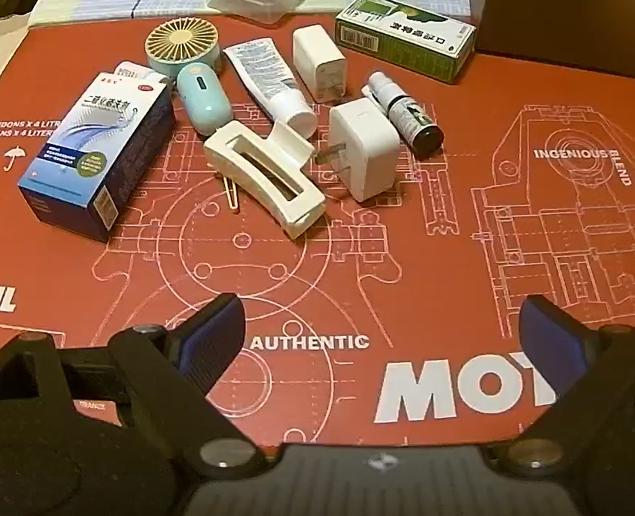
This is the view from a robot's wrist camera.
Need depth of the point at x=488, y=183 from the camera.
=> approximately 36 centimetres
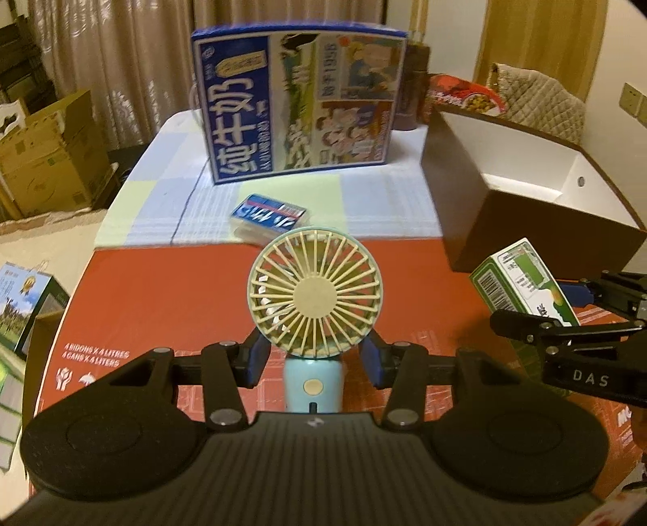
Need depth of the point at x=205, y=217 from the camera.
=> approximately 38 centimetres
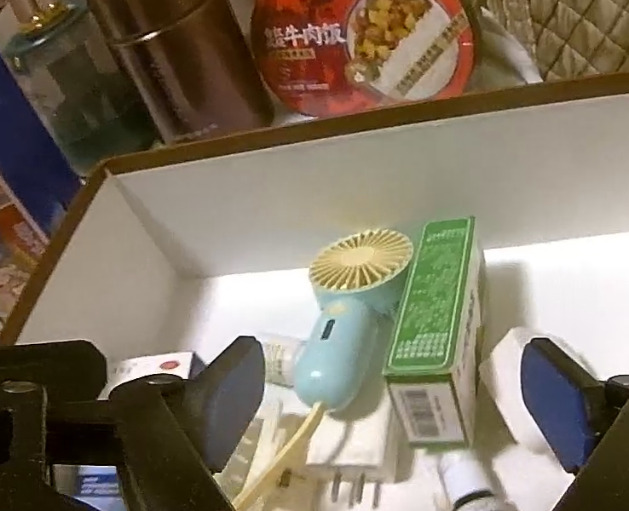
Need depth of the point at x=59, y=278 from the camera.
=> approximately 35 centimetres
